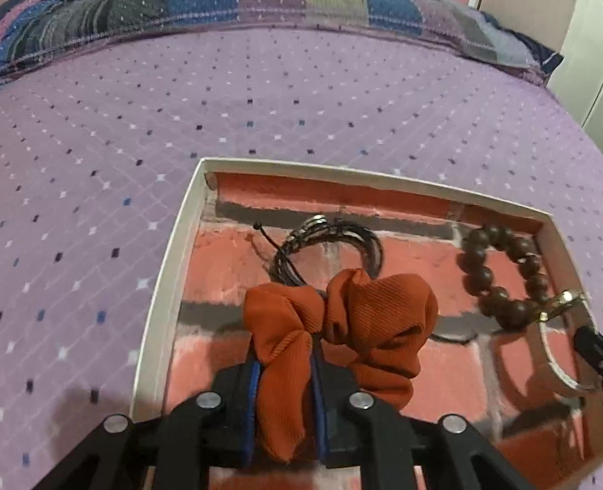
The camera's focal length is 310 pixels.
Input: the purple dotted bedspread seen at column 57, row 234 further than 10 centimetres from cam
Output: Yes
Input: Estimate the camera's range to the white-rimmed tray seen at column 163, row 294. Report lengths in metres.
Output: I'd estimate 0.148 metres.
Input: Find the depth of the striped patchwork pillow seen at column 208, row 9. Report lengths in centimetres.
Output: The striped patchwork pillow seen at column 208, row 9 sits about 54.2 centimetres away.
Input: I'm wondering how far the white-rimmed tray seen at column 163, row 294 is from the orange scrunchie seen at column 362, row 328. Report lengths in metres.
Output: Around 0.103 metres.
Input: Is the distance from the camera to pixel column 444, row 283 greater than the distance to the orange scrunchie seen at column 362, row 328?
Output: Yes
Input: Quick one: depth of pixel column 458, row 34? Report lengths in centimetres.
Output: It's roughly 67.6 centimetres from the lens.
